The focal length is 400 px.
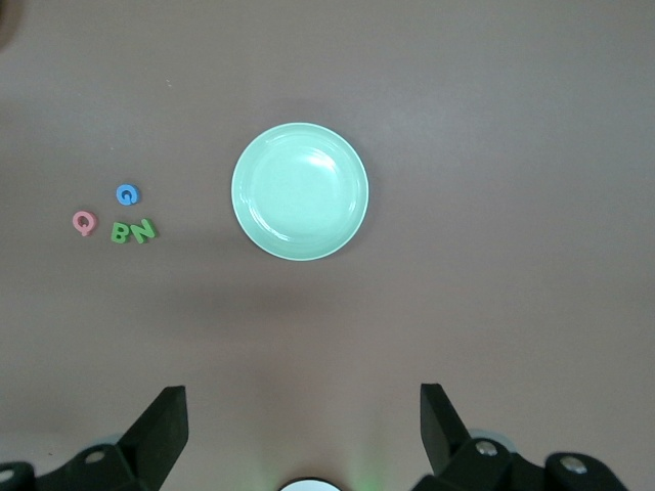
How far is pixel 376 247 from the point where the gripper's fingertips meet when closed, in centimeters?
45.6

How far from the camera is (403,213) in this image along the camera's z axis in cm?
59.8

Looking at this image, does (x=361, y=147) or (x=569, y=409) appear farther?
(x=569, y=409)

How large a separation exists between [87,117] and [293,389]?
1.730 feet

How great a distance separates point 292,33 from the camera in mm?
555

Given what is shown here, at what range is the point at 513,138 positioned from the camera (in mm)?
575

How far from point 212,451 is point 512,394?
517 mm

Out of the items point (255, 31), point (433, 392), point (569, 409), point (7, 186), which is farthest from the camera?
point (569, 409)

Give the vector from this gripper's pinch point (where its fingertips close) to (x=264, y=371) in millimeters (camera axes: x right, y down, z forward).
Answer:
(-96, 145, 486)

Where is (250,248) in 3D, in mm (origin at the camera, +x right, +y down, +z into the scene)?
(-123, 1, 613)

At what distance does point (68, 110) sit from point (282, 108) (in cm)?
32.0

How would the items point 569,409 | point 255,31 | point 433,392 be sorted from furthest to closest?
point 569,409 → point 255,31 → point 433,392

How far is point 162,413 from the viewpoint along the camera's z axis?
126 millimetres

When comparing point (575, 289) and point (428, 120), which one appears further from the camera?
point (575, 289)

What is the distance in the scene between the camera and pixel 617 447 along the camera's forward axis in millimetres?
662

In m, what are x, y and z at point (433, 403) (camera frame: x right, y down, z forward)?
(0.034, 0.052, 0.131)

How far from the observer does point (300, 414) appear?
0.66 metres

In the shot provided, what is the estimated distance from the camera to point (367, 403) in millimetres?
657

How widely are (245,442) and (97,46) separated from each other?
2.168 feet

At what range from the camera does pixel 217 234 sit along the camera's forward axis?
0.61 m

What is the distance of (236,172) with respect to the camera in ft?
1.86

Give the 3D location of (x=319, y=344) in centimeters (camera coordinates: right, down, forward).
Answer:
(-1.6, 15.7, 63.9)

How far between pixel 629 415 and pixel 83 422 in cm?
92.2

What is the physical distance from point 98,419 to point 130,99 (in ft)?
1.75

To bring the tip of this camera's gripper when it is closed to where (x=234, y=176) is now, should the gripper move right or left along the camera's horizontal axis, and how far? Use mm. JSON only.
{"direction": "left", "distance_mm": 125}

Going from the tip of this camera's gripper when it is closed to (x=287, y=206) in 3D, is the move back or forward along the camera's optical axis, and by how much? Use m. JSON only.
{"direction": "forward", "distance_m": 0.433}
